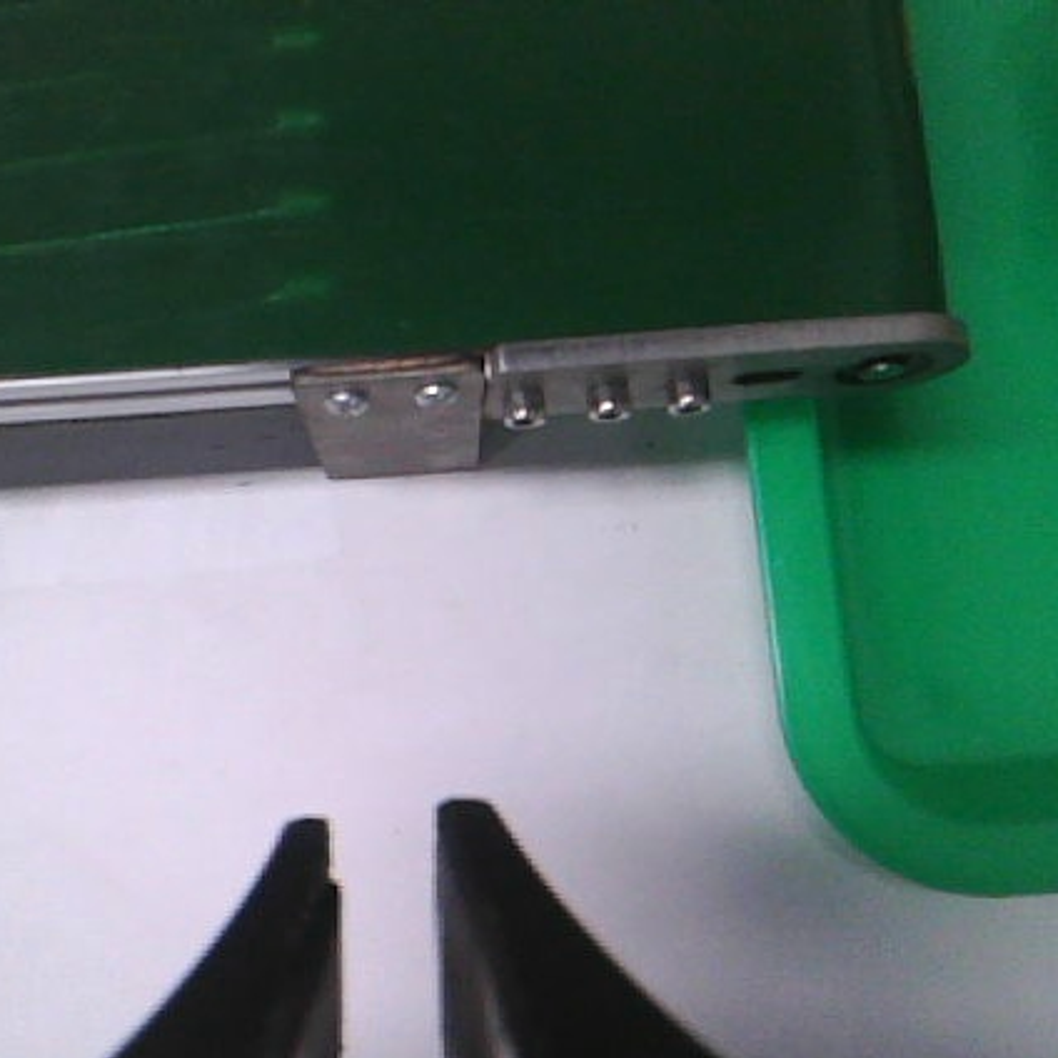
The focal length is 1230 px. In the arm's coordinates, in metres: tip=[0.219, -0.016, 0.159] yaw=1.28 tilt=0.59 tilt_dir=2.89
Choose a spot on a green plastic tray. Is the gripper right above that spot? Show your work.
Green plastic tray: pixel (974, 530)
Spot straight below the gripper: (424, 877)
Offset right in the picture ≈ 0.120 m
Offset up in the picture ≈ 0.071 m
Picture right, in the arm's axes = (cos(yaw), sin(yaw)) = (cos(1.28), sin(1.28)) = (0.287, 0.958)
Picture up, in the arm's axes = (-sin(yaw), cos(yaw)) = (-0.958, 0.287)
Move = offset right * picture right + offset up * picture up = 0.120 * (0.287, 0.958) + 0.071 * (-0.958, 0.287) = (-0.034, 0.135) m
Target = tip + move = (0.219, -0.016) + (-0.034, 0.135) = (0.185, 0.119) m
Length of the move = sqrt((-0.034)^2 + 0.135^2) = 0.139 m
Lined up (within 0.02 m)? 0.139 >= 0.02, so no
